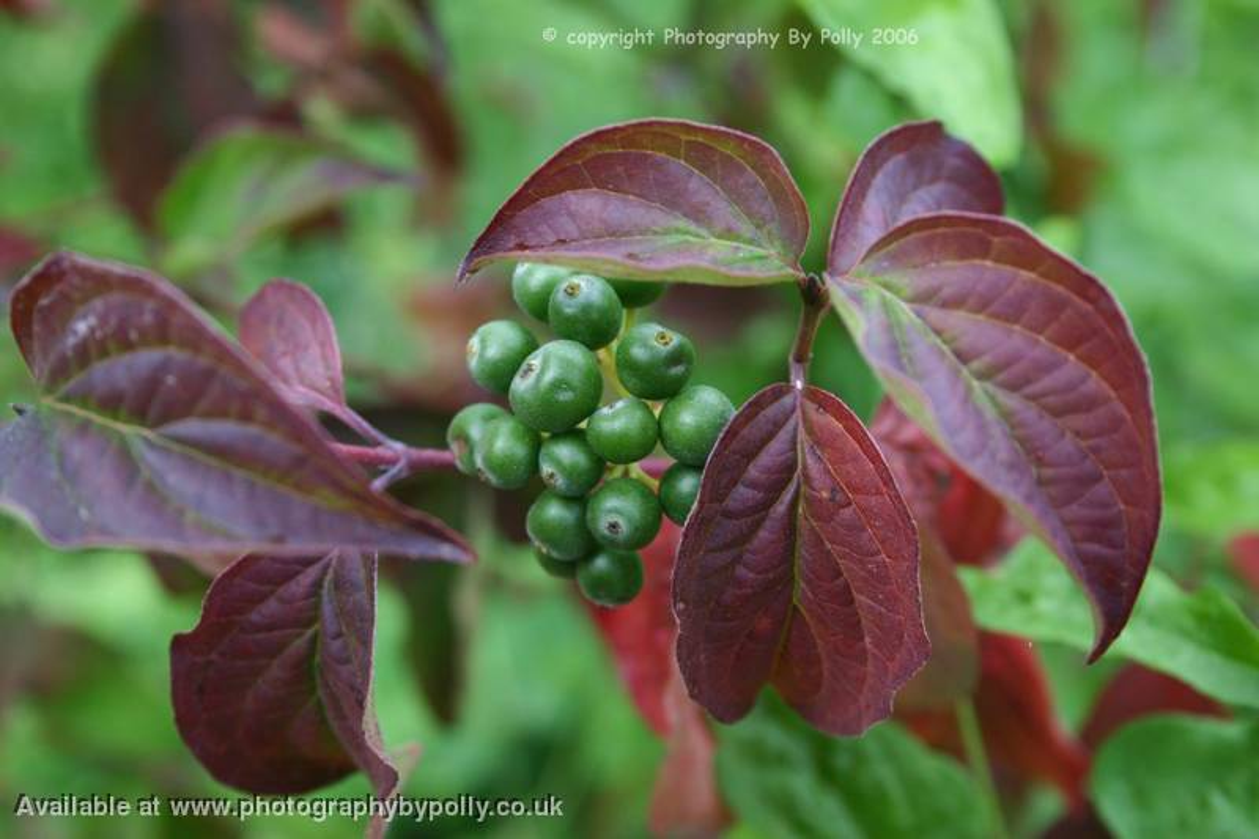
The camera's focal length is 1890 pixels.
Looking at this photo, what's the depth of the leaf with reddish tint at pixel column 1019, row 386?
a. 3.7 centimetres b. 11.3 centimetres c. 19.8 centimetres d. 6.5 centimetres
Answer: b.
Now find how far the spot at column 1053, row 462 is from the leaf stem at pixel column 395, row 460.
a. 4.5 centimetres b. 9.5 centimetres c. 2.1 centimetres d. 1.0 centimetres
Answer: a.
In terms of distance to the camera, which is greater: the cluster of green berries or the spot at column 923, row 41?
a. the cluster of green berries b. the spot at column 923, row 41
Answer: b.
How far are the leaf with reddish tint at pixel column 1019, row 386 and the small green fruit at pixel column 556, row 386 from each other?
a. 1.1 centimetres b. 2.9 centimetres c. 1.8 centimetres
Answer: b.
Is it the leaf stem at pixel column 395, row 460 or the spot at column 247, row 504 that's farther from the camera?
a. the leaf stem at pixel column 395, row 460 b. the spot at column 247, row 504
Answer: a.
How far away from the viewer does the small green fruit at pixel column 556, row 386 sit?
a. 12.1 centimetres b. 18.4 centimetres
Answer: a.
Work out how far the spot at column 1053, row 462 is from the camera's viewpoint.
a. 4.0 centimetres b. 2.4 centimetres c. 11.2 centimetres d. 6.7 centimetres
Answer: c.
